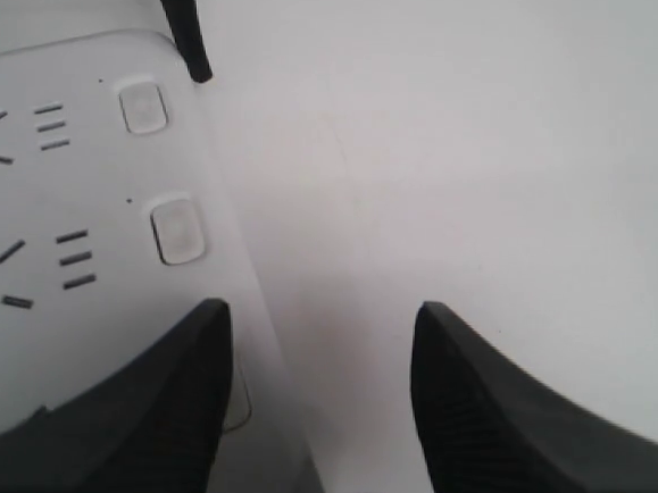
[INFO] the surface at <276, 173> camera depth (millimeters): 183
[INFO] depth reading for the strip at <57, 192> (millimeters): 144
[INFO] sensor-to-surface at <440, 116> distance (millimeters): 199
[INFO] the surface at <242, 474> depth estimate (millimeters): 124
